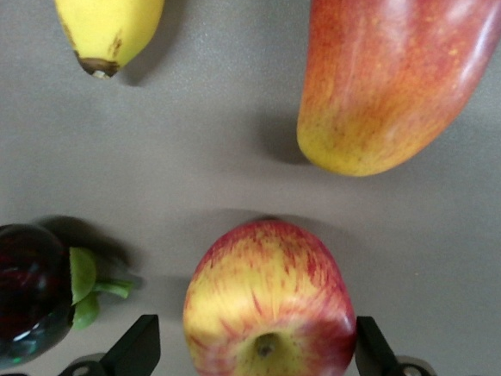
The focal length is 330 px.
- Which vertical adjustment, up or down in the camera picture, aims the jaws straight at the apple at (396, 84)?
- Up.
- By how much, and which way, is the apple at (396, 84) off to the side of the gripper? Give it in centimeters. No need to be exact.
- Right: 5 centimetres.
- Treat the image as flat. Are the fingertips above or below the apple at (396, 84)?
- Below.
